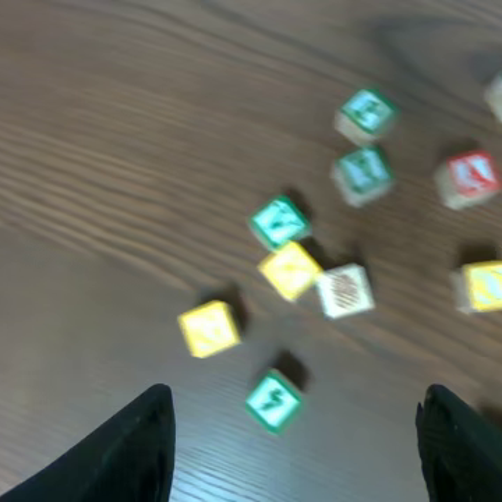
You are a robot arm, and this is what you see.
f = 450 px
how far sideways is the red-edged cube at pixel [467, 179] from the tool tip

12.3 cm right.

How big is the gap between the gripper tips and the yellow cube at pixel [292, 269]?

21.5 cm.

tcp to the red-edged cube at pixel [467, 179] along the approach axis, how far

23.9 cm.

